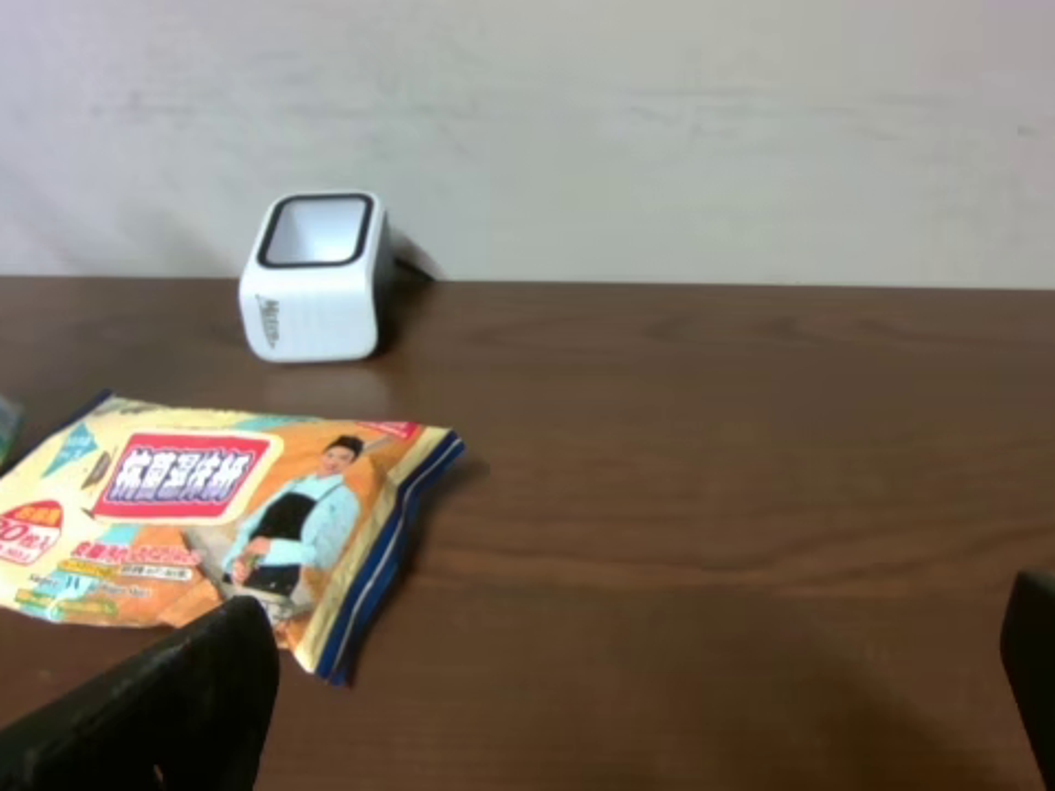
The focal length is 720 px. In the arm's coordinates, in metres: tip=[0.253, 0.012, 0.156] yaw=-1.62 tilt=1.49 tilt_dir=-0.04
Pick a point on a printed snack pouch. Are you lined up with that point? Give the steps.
Printed snack pouch: at (174, 508)
Spot straight below the gripper: below the image
Offset right in the image: about -0.199 m
Offset up in the image: about 0.175 m
Image right, in the arm's axes = (cos(yaw), sin(yaw)) = (cos(-1.62), sin(-1.62)) = (-0.049, -0.999)
Image up, in the arm's axes = (-sin(yaw), cos(yaw)) = (0.999, -0.049)
Move = offset right * image right + offset up * image up = -0.199 * (-0.049, -0.999) + 0.175 * (0.999, -0.049) = (0.185, 0.190) m
Goal = tip + move = (0.253, 0.012) + (0.185, 0.190) = (0.438, 0.202) m
Length of the move = sqrt(0.185^2 + 0.190^2) = 0.265 m
Lined up (within 0.02 m)? 0.265 >= 0.02, so no
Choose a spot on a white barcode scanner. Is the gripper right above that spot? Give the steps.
White barcode scanner: at (319, 271)
Spot straight below the gripper: below the image
Offset right in the image: about -0.207 m
Offset up in the image: about 0.380 m
Image right, in the arm's axes = (cos(yaw), sin(yaw)) = (cos(-1.62), sin(-1.62)) = (-0.049, -0.999)
Image up, in the arm's axes = (-sin(yaw), cos(yaw)) = (0.999, -0.049)
Move = offset right * image right + offset up * image up = -0.207 * (-0.049, -0.999) + 0.380 * (0.999, -0.049) = (0.390, 0.188) m
Goal = tip + move = (0.253, 0.012) + (0.390, 0.188) = (0.643, 0.200) m
Length of the move = sqrt(0.390^2 + 0.188^2) = 0.433 m
Lined up (within 0.02 m)? 0.433 >= 0.02, so no
